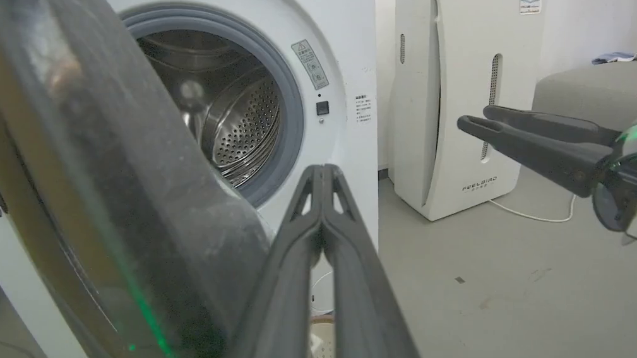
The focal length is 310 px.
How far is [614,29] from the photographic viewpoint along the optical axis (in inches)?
50.07

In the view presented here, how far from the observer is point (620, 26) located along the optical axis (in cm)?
127.7

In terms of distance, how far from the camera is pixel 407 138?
959 millimetres

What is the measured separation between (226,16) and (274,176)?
0.256 m

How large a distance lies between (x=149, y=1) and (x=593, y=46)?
1770mm

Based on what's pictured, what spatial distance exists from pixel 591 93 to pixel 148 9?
1423mm

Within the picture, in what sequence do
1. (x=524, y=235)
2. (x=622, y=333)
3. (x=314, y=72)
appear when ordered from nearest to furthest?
(x=314, y=72)
(x=622, y=333)
(x=524, y=235)

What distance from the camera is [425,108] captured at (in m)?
0.834

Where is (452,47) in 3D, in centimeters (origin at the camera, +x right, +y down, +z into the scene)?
(32.6, -32.0, 71.8)

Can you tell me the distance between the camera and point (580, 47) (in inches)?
49.52

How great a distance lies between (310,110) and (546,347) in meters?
0.655

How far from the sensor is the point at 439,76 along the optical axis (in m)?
0.771

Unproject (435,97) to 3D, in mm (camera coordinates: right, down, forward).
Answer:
(312, -218, 804)

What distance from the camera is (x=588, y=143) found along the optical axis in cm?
22.3

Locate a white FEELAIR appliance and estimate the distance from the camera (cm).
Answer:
(470, 94), 79.0 cm

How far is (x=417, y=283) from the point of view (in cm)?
78.3

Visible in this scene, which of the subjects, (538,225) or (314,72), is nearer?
(314,72)

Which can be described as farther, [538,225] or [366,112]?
[538,225]
